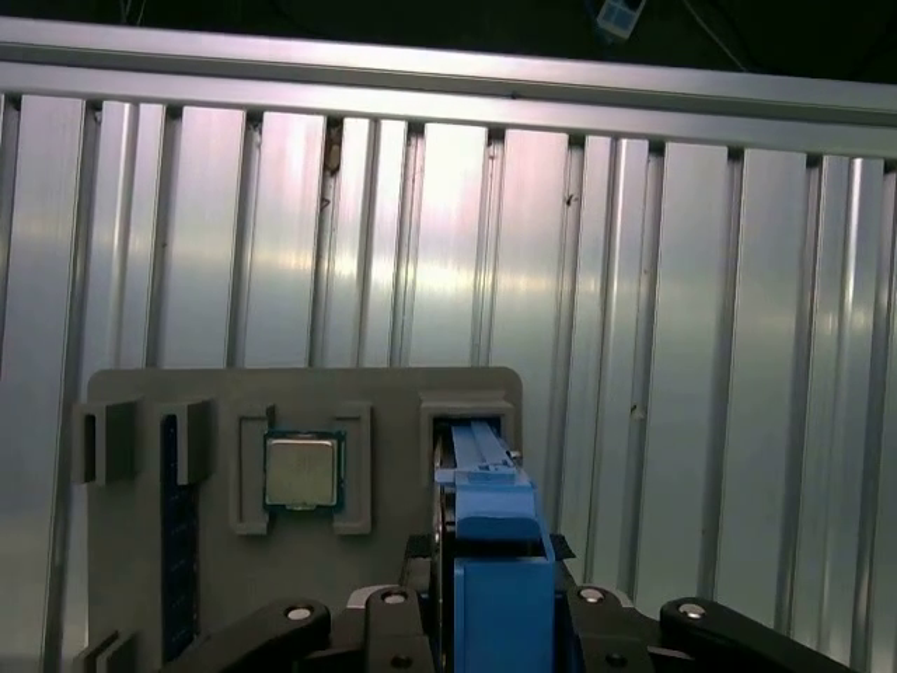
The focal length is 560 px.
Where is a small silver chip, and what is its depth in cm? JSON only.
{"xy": [300, 463], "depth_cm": 25.0}
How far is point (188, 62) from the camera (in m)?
0.27
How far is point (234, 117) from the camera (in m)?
0.27
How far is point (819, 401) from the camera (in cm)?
27.4
